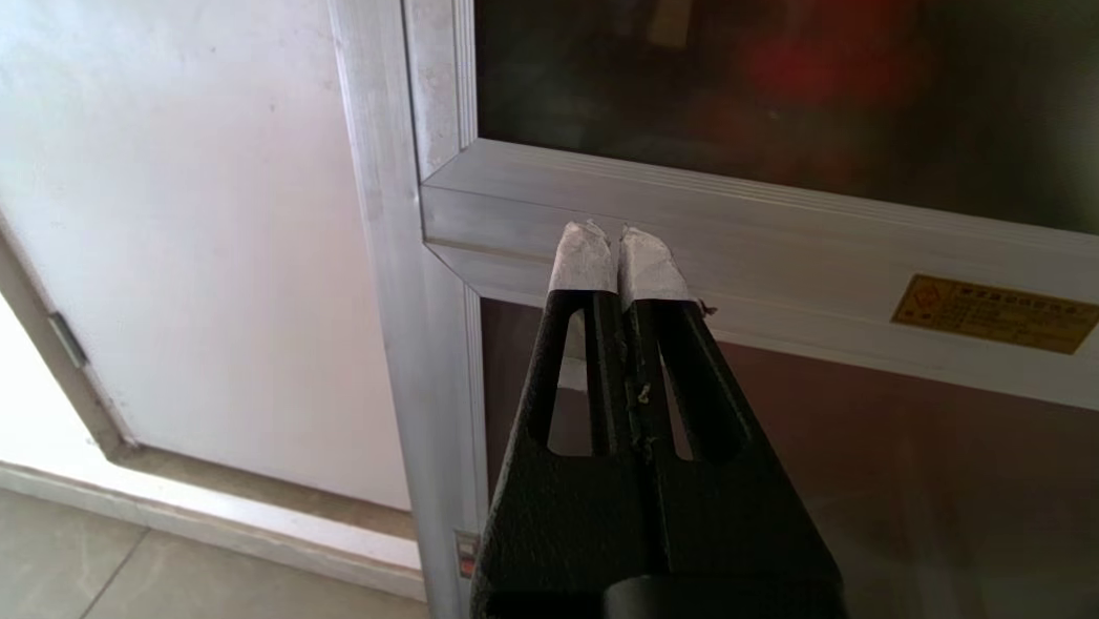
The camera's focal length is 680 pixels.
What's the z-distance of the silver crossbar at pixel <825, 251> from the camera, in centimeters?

The camera is 33.1 cm from the silver crossbar at pixel <825, 251>.

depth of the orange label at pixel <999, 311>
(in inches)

Roughly 12.8 in from the viewpoint.

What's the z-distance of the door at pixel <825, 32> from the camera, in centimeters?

Looks like 27.3 cm.

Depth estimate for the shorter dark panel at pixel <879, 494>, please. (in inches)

Around 17.0 in.

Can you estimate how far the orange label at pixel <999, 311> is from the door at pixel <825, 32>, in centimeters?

Estimated: 16.5 cm.

